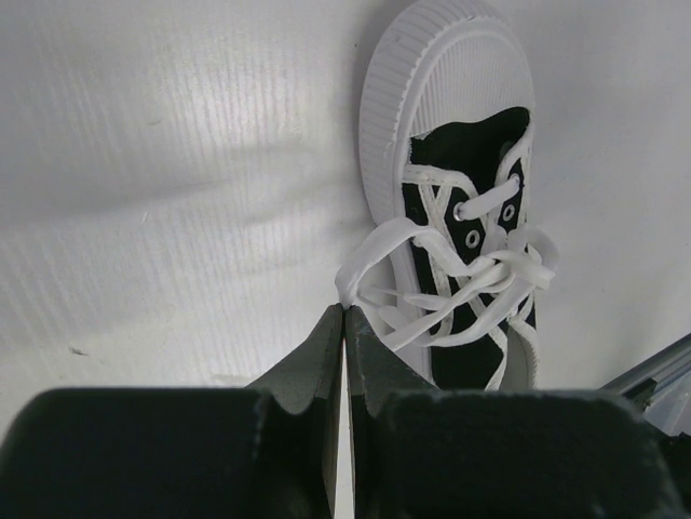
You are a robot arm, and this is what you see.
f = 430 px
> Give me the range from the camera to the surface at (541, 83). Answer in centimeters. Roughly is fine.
The distance between the lens and the surface at (541, 83) is 25cm.
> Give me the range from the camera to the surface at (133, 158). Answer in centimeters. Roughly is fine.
The distance between the lens and the surface at (133, 158) is 16cm.
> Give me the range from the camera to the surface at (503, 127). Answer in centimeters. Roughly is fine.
The distance between the lens and the surface at (503, 127) is 20cm.
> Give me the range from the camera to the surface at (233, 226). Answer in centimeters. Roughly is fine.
The distance between the lens and the surface at (233, 226) is 19cm.
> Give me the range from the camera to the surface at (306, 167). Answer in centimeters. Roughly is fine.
The distance between the lens and the surface at (306, 167) is 20cm.
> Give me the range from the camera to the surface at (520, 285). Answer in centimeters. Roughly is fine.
The distance between the lens and the surface at (520, 285) is 19cm.
